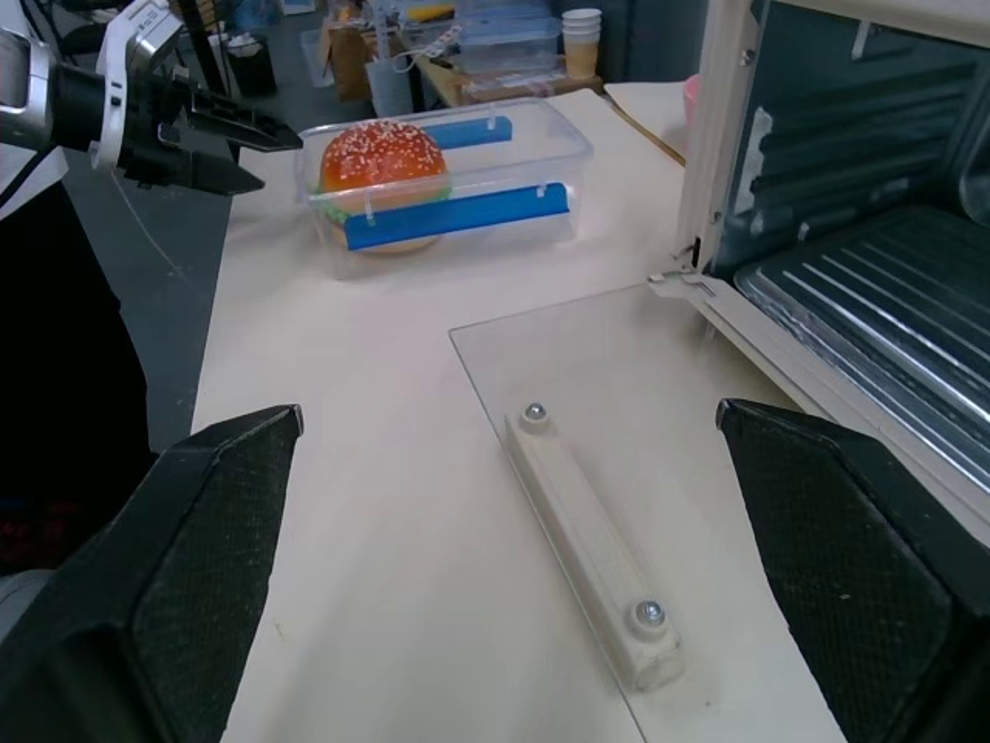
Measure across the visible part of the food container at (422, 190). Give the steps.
Real size ≈ 18.0 cm
Opposite edges: (309, 206), (582, 169)
Size in the image = √((582 - 309)² + (206 - 169)²) = 275 px
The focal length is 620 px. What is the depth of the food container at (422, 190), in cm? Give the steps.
Distance from the camera = focal length · real size / size in the image = 620 · 18.0 / 275 = 40.6 cm
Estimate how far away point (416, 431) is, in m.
0.309
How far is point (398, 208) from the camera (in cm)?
39.1
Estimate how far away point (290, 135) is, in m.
0.436
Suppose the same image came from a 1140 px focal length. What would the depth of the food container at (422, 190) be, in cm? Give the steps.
Distance from the camera = focal length · real size / size in the image = 1140 · 18.0 / 275 = 74.6 cm
